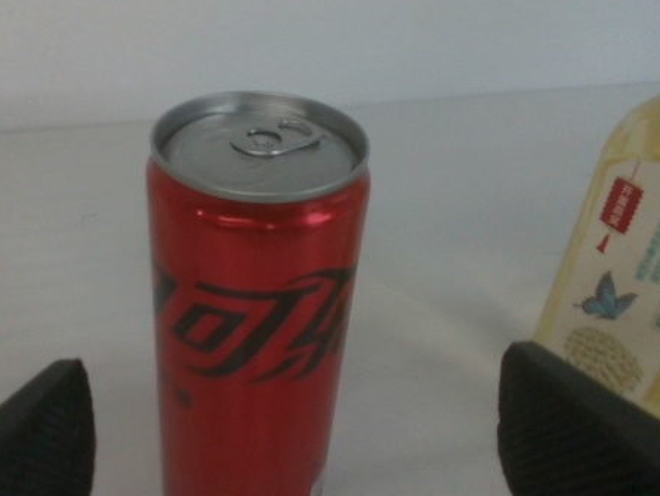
1. Were the yellow-liquid bottle at x=647, y=311 dragged directly away from the gripper, would it drift left or right in this view?
right
2. Taking horizontal pixel position as a number rising toward the right, does the yellow-liquid bottle at x=647, y=311 score lower than the red soda can at x=258, y=172?
no
